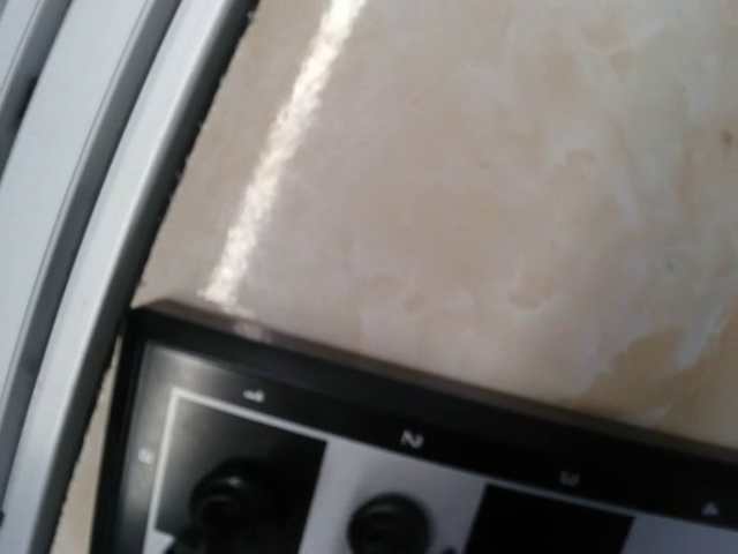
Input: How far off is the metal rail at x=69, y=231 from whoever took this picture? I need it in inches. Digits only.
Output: 5.2
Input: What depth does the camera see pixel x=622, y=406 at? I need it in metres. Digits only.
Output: 0.121
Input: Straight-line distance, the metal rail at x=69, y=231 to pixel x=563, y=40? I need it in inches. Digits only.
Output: 4.7
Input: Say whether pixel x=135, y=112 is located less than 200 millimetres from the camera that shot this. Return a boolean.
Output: true
